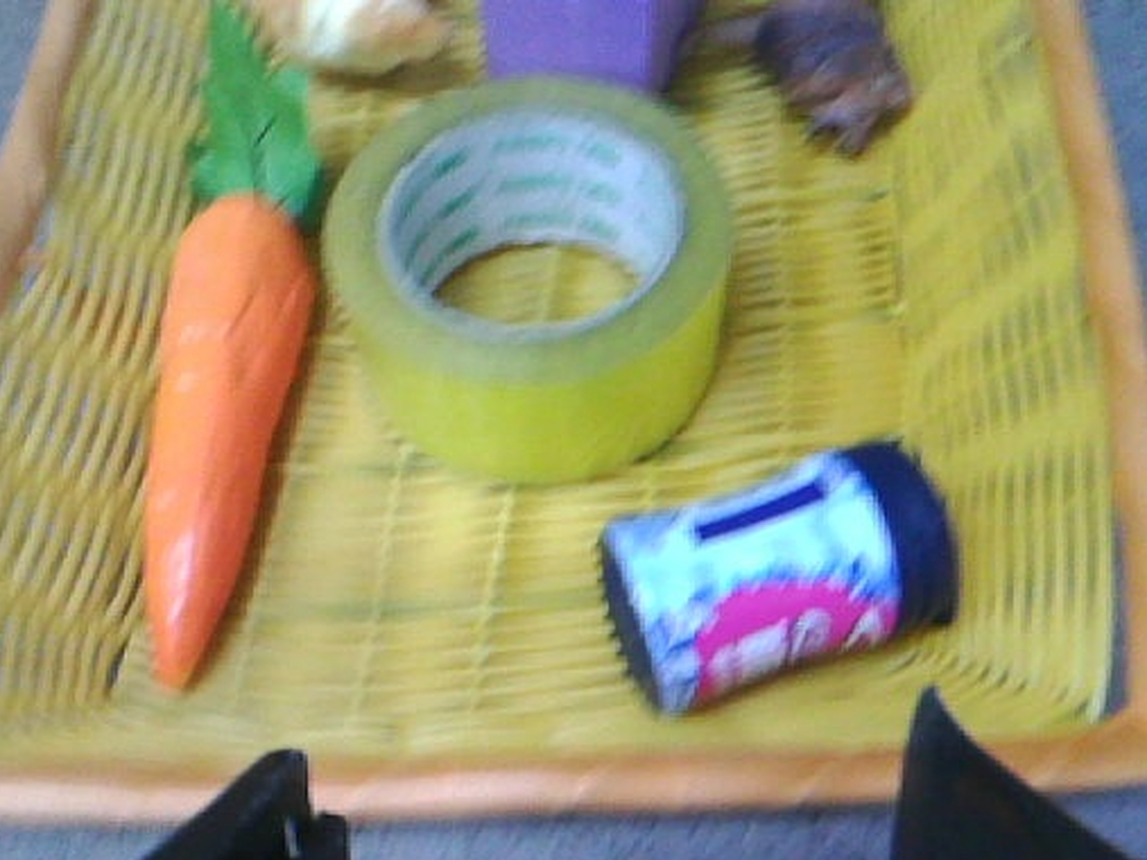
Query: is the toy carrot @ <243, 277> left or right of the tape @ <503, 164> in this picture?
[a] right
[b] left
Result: b
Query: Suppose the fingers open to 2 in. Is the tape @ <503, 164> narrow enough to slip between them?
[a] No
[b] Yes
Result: a
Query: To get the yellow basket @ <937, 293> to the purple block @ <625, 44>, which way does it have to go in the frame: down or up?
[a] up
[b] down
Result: a
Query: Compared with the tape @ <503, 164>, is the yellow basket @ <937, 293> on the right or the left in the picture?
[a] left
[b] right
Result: b
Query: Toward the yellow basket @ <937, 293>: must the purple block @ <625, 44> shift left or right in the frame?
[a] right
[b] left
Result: a
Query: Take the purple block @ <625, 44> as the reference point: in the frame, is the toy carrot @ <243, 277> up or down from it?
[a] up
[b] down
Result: b
